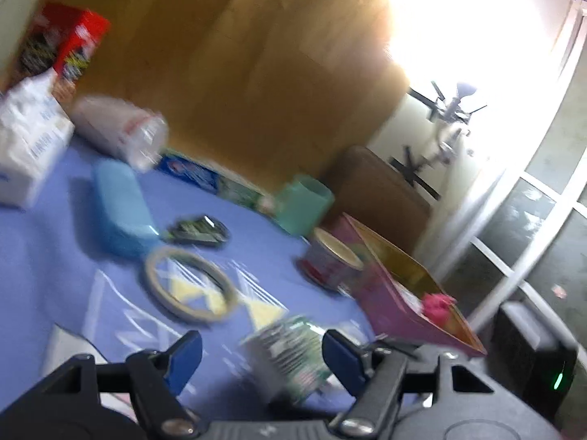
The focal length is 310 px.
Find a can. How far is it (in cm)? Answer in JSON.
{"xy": [329, 262], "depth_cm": 43.7}
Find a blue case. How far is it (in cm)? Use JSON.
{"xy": [129, 234], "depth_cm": 23.6}
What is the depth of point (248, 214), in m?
0.526
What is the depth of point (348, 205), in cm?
67.1
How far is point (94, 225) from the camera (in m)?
0.254
